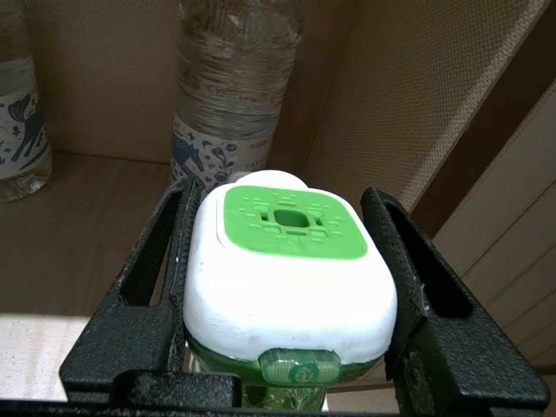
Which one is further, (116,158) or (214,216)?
(116,158)

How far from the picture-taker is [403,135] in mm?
164

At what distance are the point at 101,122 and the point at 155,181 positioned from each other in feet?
0.200

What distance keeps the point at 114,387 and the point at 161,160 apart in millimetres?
268

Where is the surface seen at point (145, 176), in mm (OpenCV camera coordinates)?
(-109, -26, 297)

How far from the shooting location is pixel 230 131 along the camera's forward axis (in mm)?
221

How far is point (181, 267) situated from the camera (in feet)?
0.281

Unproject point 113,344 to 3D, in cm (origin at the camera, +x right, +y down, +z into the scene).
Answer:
(-3.0, 2.5, 6.5)

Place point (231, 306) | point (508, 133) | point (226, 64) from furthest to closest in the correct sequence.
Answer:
point (226, 64) > point (508, 133) > point (231, 306)

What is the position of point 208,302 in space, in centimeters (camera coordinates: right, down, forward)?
(-1.4, 1.9, 7.5)

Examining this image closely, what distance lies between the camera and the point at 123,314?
2.79 inches

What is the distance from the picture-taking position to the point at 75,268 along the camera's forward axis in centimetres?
22.3

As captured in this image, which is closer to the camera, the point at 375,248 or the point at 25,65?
the point at 375,248

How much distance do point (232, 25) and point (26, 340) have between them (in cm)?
19.7

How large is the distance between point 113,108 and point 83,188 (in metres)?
0.064

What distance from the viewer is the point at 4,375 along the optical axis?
6.72 inches

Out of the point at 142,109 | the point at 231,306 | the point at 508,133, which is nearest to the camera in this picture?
the point at 231,306

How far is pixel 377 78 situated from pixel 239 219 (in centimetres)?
14.2

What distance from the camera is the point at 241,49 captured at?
19.4 centimetres

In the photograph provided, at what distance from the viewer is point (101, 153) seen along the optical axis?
0.977 ft

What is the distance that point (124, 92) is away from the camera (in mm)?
262

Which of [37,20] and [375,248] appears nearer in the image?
[375,248]

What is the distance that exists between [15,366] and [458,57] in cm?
24.0
